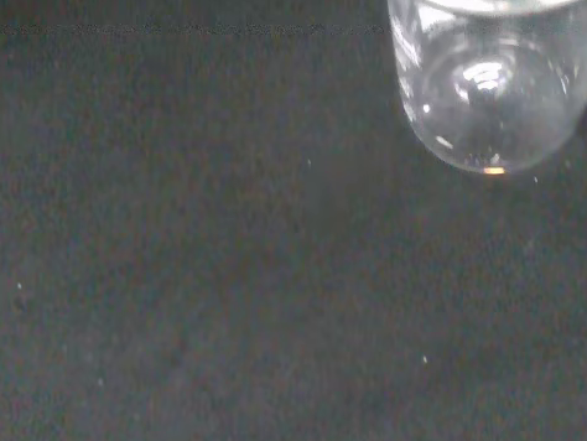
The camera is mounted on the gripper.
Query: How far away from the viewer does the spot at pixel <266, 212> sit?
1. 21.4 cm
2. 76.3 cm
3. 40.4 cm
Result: 1
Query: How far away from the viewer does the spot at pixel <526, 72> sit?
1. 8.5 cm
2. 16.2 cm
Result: 2
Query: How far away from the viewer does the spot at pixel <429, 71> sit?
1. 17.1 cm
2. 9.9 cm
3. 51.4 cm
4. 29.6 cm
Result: 1
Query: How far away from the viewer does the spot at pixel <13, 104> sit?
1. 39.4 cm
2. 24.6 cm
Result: 2
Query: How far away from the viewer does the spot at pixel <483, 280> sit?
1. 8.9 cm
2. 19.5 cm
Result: 2
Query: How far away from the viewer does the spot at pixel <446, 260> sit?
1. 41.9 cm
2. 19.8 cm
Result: 2
